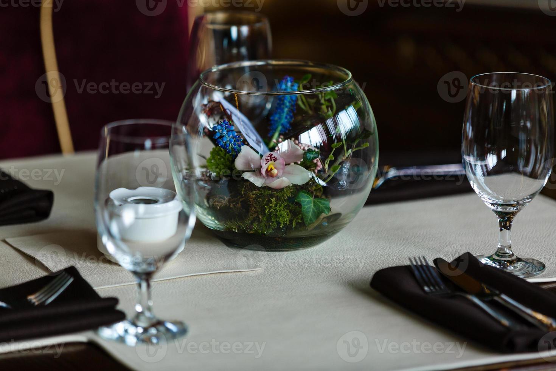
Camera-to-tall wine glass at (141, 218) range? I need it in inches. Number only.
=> 26.6
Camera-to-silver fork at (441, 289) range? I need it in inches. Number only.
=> 29.8
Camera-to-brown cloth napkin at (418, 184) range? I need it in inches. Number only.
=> 39.6
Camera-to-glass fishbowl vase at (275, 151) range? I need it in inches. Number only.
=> 31.6
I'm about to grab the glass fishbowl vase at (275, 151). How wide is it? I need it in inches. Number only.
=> 7.5
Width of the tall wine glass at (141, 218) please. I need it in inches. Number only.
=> 2.9
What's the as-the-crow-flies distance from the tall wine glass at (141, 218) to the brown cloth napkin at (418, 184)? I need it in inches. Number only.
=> 16.6
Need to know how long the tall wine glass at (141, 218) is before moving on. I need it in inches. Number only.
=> 6.8
